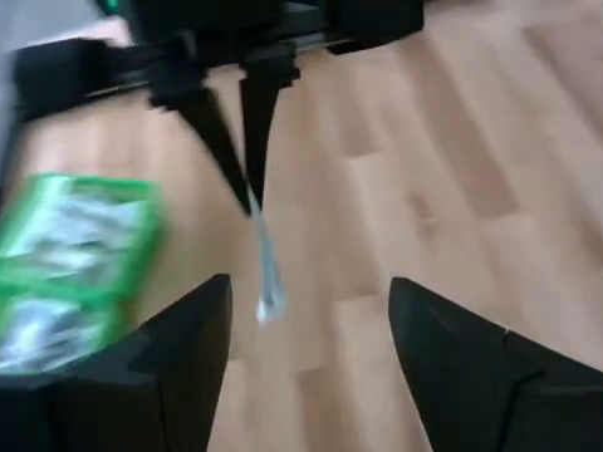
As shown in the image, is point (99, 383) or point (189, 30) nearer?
point (99, 383)

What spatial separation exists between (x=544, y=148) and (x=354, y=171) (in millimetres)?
172

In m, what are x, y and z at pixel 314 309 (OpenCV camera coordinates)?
(0.011, 0.071, 0.347)

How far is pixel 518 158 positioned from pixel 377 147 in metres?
0.13

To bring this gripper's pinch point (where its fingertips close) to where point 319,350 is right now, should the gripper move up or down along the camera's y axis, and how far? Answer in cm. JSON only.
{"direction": "down", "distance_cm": 8.1}

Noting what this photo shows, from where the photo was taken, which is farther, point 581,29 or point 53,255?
point 581,29

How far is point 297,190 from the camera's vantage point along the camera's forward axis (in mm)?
408

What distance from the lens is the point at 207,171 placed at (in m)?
0.44

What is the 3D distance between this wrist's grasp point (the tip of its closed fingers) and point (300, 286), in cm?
25.1

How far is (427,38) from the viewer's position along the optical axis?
476mm

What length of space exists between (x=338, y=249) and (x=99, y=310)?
211 millimetres

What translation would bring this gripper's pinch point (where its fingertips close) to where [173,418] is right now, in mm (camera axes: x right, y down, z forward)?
(-24, 9, -49)

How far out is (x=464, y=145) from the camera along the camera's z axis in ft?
1.31

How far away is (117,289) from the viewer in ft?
1.12

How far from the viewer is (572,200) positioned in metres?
0.35

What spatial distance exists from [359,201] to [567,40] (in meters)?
0.28

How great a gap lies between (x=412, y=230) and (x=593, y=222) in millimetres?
142

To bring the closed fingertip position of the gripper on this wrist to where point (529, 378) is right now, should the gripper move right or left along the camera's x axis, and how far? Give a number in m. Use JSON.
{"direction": "right", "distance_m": 0.029}

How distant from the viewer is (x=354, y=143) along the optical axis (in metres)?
0.42

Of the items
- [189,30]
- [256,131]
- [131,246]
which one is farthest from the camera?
[131,246]

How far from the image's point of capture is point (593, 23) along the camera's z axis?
1.449 feet

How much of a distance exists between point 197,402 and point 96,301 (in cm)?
29.4

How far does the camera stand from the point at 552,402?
0.06 m

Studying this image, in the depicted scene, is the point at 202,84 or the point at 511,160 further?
the point at 511,160

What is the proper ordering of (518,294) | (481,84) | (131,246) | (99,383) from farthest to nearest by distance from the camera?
(481,84) → (131,246) → (518,294) → (99,383)

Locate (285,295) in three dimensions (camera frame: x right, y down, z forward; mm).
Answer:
(-14, 61, 357)

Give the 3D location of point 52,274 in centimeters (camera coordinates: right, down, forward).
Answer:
(-22.5, 4.4, 35.4)
